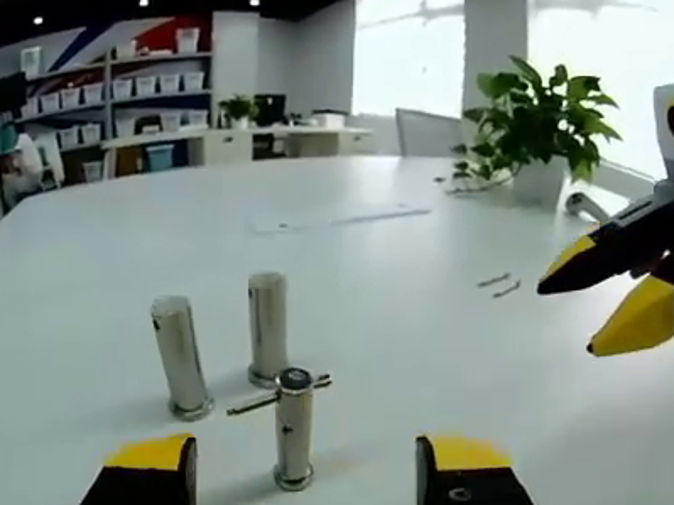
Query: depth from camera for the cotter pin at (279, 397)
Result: 11.5cm
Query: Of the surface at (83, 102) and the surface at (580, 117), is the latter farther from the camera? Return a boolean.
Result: false
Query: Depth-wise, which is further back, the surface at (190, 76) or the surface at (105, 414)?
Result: the surface at (190, 76)
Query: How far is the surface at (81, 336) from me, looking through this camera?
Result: 21.2cm
